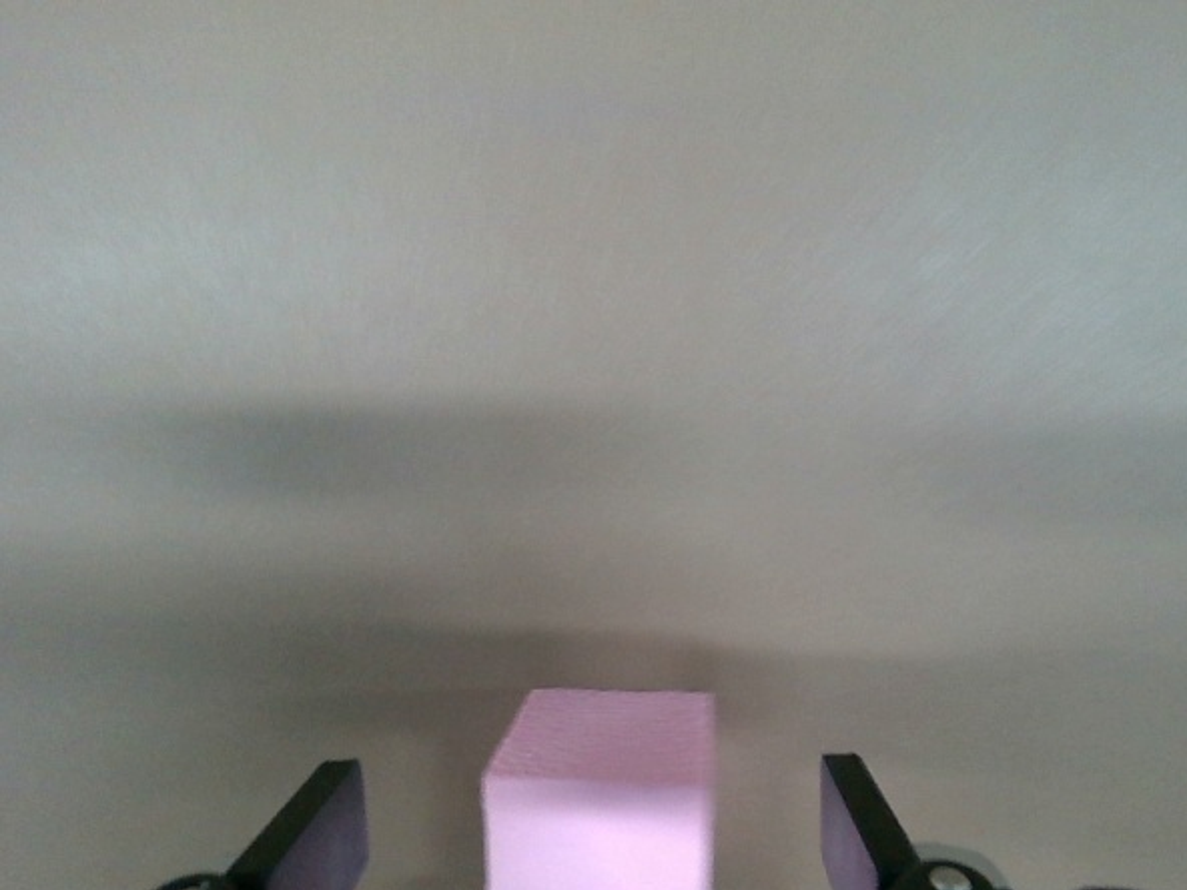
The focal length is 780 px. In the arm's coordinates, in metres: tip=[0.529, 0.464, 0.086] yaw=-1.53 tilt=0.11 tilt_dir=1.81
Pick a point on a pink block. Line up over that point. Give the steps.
Pink block: pixel (598, 810)
Going straight down, the gripper lands at: (640, 631)
Error right in the picture ≈ -0.002 m
Error up in the picture ≈ -0.019 m
Picture right, in the arm's axes = (cos(yaw), sin(yaw)) = (cos(-1.53), sin(-1.53)) = (0.041, -0.999)
Picture up, in the arm's axes = (-sin(yaw), cos(yaw)) = (0.999, 0.041)
Move = error right * picture right + error up * picture up = -0.002 * (0.041, -0.999) + (-0.019) * (0.999, 0.041) = (-0.019, 0.001) m
Goal = tip + move = (0.529, 0.464) + (-0.019, 0.001) = (0.510, 0.465) m
Length of the move = sqrt((-0.019)^2 + 0.001^2) = 0.019 m
Already lined up (within 0.02 m)? 0.019 < 0.02, so yes
